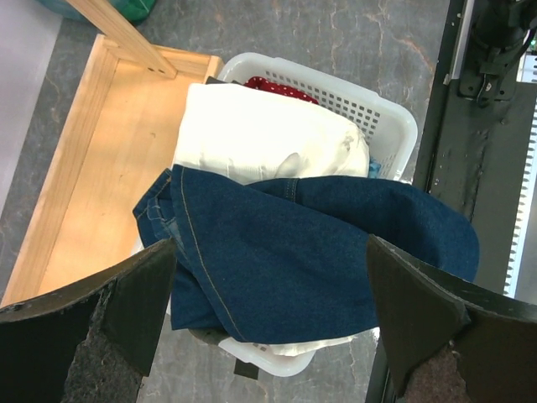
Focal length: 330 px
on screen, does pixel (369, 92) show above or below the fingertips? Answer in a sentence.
In the camera image, pixel (369, 92) is above the fingertips.
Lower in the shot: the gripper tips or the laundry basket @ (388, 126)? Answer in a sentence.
In the shot, the gripper tips appear lower than the laundry basket @ (388, 126).
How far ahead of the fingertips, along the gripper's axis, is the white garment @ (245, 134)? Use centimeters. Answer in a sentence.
Projected onto the approach axis, the distance from the fingertips to the white garment @ (245, 134) comes to 20.8 centimeters.
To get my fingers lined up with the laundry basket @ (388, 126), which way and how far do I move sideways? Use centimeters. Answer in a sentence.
The left/right gap between the gripper fingers and the laundry basket @ (388, 126) measures 14.5 centimeters right.
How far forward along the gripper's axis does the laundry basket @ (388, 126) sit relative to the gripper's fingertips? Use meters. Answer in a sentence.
Projected onto the approach axis, the distance from the fingertips to the laundry basket @ (388, 126) comes to 0.249 meters.
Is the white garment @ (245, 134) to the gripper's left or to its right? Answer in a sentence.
The side of the gripper that the white garment @ (245, 134) is on is the left.
